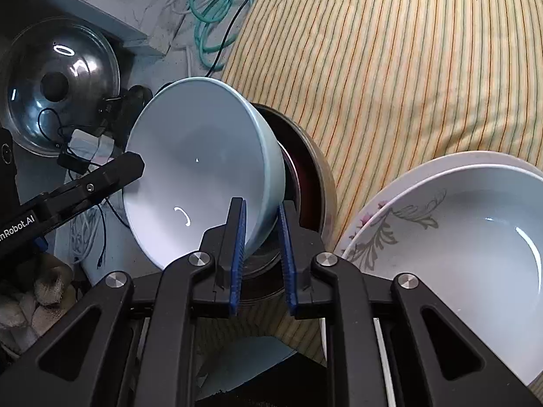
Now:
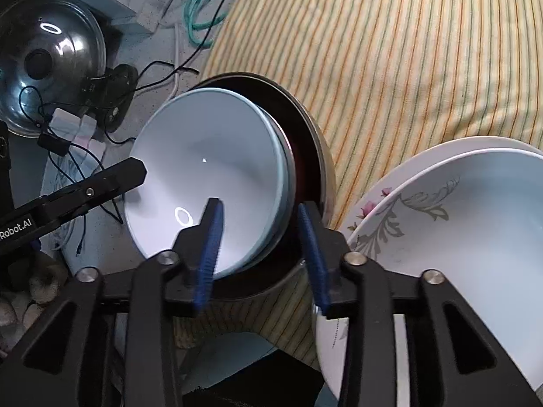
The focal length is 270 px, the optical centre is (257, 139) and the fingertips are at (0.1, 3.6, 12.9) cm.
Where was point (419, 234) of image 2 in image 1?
[411, 242]
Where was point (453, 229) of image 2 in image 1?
[443, 237]
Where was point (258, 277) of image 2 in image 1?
[270, 281]
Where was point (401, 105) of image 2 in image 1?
[397, 125]
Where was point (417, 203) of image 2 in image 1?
[408, 214]
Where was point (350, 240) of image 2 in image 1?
[349, 248]
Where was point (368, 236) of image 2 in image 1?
[365, 244]
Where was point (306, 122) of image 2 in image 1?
[303, 140]
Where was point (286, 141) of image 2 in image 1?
[287, 156]
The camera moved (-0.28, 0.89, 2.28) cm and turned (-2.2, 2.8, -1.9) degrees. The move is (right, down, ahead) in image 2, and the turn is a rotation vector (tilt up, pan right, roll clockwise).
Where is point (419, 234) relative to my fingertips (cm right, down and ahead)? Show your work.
In image 1: (411, 242)
Lens distortion: noticeable, but triangulation still works here
Without the rotation = (411, 242) rotated by (2.2, -2.8, 1.9) degrees = (389, 232)
Disparity in x = 389 - 419 = -30 px
Pixels from centre = 389 - 257 = 132 px
Depth = (focal length · move right - pixels from centre · move ahead) / disparity = (270 · (-0.28) - 132 · 2.28) / (-30) = (-75.6 - 300.96) / (-30) = -376.56 / (-30) = 12.6 cm
Right of the camera ≈ 9.1 cm
Down from the camera ≈ 5.4 cm
From the fingertips = (right, down, depth) - fingertips = (9.1, 5.4, 12.6) - (0.1, 3.6, 12.9) = (9.0, 1.8, -0.3) cm
Between the fingers? no
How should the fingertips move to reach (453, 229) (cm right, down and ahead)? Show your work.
In image 1: (443, 237)
Lens distortion: too large to triangulate
Depth ≈ 11.9 cm
Right of the camera ≈ 11.3 cm
Down from the camera ≈ 5.1 cm
From the fingertips = (right, down, depth) - fingertips = (11.3, 5.1, 11.9) - (0.1, 3.6, 12.9) = (11.2, 1.5, -1.0) cm
Between the fingers? no
